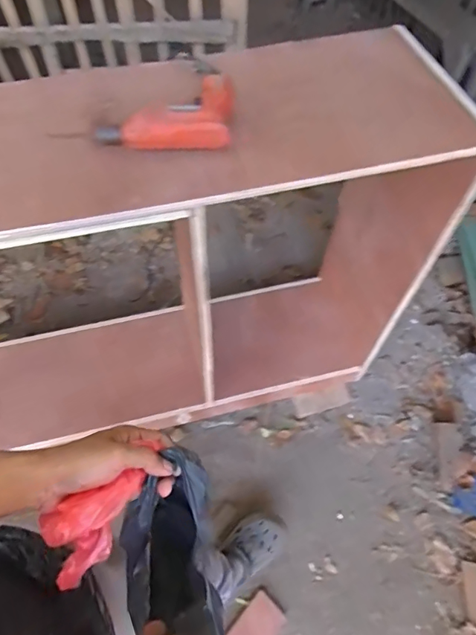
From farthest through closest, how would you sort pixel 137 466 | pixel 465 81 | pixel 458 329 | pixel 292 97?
1. pixel 465 81
2. pixel 458 329
3. pixel 292 97
4. pixel 137 466

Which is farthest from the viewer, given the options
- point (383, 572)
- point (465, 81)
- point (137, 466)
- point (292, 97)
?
point (465, 81)

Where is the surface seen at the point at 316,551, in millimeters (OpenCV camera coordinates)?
(230, 691, 1398)

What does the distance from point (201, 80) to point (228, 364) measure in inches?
36.98

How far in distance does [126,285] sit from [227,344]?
0.645 m

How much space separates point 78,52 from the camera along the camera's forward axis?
2065 millimetres

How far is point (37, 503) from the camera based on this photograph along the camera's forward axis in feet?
1.367

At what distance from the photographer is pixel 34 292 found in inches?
78.25

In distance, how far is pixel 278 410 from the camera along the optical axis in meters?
1.623

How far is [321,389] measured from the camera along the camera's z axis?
165.2 cm

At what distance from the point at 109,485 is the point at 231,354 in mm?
1121

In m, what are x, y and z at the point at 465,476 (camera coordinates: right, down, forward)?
(0.736, 0.515, 1.532)

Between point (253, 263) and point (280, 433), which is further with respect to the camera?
point (253, 263)

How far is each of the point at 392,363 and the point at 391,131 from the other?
1138 millimetres

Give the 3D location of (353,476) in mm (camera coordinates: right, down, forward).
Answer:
(376, 516, 1532)

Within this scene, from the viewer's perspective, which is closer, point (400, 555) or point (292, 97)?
point (292, 97)

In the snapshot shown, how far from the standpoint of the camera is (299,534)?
1.423 metres

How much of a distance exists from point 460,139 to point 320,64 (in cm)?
30.3

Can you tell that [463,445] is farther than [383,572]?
Yes

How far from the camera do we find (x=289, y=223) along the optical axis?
2.015 metres

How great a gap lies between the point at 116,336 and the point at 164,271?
474 millimetres

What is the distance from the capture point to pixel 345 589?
135.5cm

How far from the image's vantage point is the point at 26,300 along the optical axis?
6.193 feet
